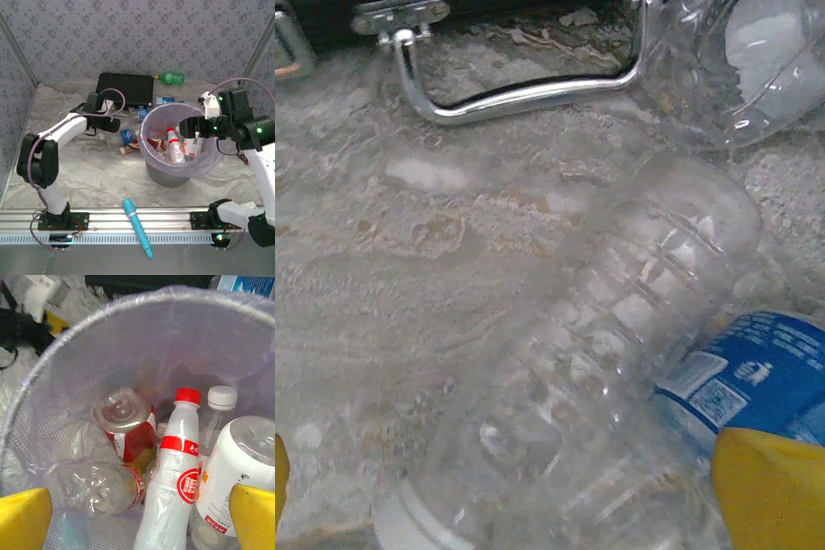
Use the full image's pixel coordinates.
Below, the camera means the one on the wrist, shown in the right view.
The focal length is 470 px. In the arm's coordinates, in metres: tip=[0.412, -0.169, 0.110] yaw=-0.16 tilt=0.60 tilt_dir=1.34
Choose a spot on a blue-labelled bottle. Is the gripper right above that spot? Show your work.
Blue-labelled bottle: pixel (768, 378)
Spot straight below the gripper: (486, 408)
Gap right in the picture ≈ 0.081 m
Gap up in the picture ≈ 0.013 m
Picture right, in the arm's axes = (cos(yaw), sin(yaw)) = (cos(-0.16), sin(-0.16)) = (0.987, -0.159)
Picture up, in the arm's axes = (-sin(yaw), cos(yaw)) = (0.159, 0.987)
Move = gap right × picture right + gap up × picture up = 0.081 × (0.987, -0.159) + 0.013 × (0.159, 0.987) = (0.082, 0.000) m
Target = tip + move = (0.412, -0.169) + (0.082, 0.000) = (0.494, -0.169) m
Length of the move = √(0.082² + 0.000²) = 0.082 m
Lined up (within 0.02 m)? 0.082 ≥ 0.02, so no
